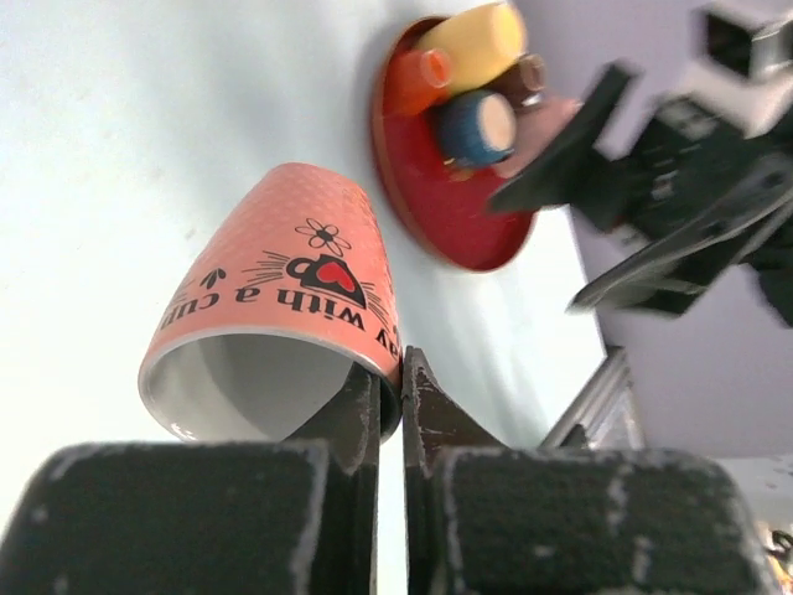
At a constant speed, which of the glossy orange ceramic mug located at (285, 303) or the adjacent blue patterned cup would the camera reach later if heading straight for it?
The adjacent blue patterned cup
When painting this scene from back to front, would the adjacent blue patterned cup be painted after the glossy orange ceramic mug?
No
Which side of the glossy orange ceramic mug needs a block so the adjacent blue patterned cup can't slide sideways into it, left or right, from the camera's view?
Right
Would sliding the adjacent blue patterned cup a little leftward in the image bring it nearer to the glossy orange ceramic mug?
Yes
